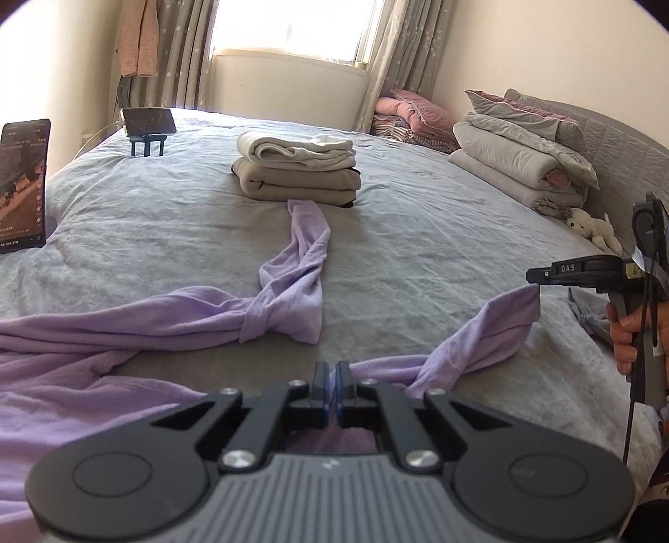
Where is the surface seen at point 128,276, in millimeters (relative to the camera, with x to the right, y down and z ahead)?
(-188, -16, 248)

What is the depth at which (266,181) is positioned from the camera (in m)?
0.45

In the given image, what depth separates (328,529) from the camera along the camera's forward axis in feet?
0.14

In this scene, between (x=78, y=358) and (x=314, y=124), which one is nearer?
(x=78, y=358)

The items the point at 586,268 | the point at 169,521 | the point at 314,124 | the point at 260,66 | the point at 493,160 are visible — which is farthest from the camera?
the point at 314,124

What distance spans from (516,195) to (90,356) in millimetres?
1402

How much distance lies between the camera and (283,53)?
1975 millimetres

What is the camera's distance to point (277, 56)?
6.342 feet

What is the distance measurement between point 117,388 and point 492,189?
1.38m

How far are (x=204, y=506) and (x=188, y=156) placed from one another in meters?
0.73

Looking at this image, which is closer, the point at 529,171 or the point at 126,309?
the point at 126,309

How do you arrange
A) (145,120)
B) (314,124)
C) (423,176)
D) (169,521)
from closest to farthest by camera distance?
(169,521) → (145,120) → (423,176) → (314,124)

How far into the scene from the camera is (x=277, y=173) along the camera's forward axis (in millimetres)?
446

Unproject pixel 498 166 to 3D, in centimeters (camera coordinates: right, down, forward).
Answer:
(74.7, -56.8, 116.8)

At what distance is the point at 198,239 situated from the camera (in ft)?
1.07

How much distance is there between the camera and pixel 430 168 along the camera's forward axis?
3.524ft

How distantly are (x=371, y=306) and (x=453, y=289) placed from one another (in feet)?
0.42

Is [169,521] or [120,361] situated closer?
[169,521]

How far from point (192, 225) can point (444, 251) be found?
1.161ft

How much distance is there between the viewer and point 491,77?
5.798 feet

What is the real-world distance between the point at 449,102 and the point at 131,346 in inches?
115.64

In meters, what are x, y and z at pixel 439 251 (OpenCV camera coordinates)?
(0.162, -0.064, 0.443)

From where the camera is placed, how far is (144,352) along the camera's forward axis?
19.0 cm
